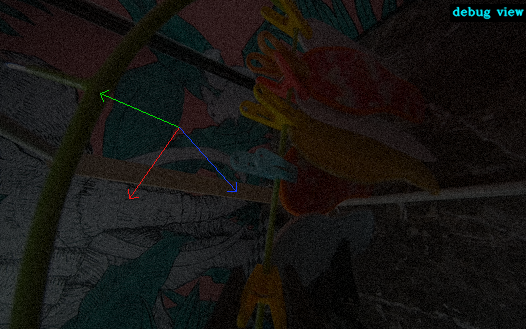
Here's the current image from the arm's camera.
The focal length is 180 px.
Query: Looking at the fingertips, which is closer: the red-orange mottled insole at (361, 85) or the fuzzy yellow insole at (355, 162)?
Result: fuzzy yellow insole
